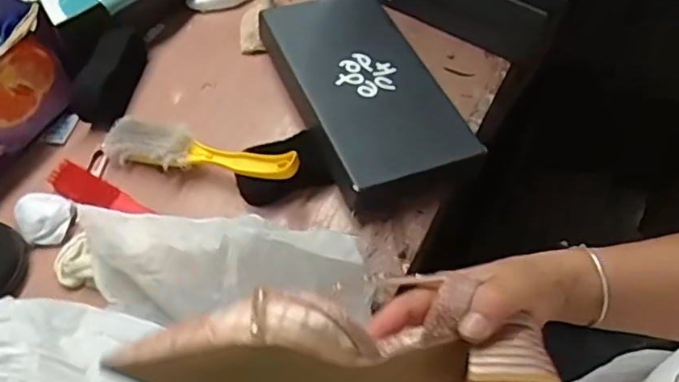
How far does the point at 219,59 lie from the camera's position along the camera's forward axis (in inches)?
30.20

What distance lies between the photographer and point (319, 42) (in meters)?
0.70

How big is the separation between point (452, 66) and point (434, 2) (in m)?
0.09

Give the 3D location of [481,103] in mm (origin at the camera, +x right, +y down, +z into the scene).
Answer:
(174, -108, 736)

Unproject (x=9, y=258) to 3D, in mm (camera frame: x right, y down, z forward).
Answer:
(-337, 68, 618)

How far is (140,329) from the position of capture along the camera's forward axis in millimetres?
492

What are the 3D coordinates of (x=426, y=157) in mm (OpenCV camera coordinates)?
(91, -36, 631)

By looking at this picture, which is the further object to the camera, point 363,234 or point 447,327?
point 363,234

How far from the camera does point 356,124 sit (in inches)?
25.44

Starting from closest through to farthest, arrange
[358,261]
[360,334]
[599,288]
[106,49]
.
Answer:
[360,334] < [599,288] < [358,261] < [106,49]

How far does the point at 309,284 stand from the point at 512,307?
0.705 ft

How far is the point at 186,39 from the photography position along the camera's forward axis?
779 millimetres

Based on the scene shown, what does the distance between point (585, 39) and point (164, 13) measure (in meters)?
0.77

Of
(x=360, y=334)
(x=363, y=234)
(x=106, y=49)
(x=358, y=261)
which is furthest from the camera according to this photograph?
(x=106, y=49)

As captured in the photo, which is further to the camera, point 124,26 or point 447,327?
point 124,26

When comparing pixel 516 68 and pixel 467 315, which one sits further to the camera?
pixel 516 68

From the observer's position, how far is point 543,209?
4.403ft

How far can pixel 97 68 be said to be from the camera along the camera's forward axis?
0.71 meters

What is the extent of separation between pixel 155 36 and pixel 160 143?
224 mm

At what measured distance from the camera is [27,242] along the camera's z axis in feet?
2.07

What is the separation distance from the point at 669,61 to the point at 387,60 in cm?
68.7

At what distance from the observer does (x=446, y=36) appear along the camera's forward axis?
2.616 ft

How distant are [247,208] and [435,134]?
222 mm
